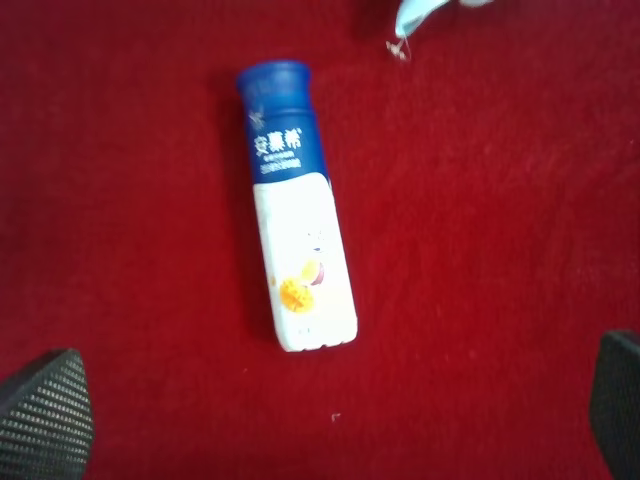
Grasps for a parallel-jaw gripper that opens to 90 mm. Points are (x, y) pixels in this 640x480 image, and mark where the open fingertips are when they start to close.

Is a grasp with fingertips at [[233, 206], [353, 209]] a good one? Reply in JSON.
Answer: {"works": true}

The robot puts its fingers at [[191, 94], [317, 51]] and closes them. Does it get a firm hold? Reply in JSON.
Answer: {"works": false, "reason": "slips"}

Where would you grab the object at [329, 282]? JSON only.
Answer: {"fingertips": [[239, 220], [347, 201]]}

